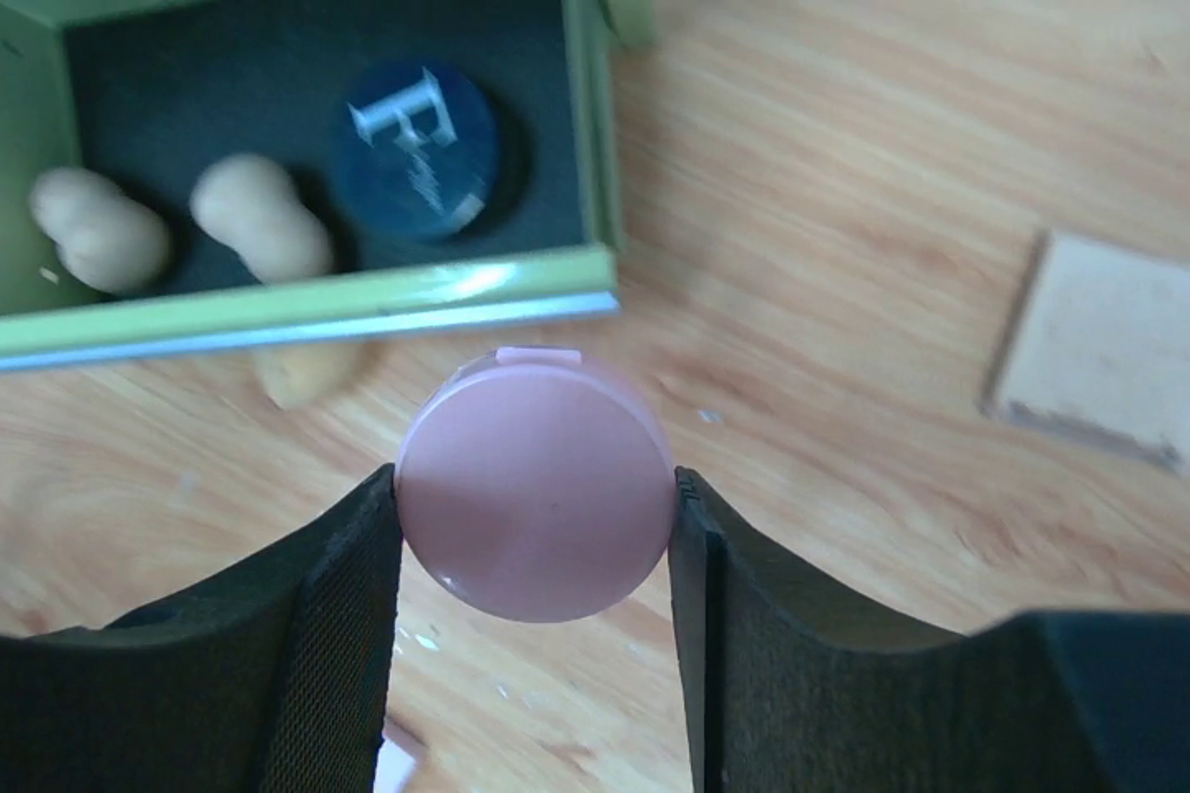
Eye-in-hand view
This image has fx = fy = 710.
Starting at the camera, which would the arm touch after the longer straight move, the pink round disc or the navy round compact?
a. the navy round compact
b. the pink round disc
a. the navy round compact
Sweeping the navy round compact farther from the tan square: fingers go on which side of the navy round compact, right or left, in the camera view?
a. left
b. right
b. right
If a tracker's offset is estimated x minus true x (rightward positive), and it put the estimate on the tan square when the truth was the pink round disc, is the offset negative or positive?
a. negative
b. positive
b. positive
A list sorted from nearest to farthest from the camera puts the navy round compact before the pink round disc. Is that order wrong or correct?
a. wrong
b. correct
a. wrong
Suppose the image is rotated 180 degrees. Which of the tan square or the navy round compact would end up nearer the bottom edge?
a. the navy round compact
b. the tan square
a. the navy round compact
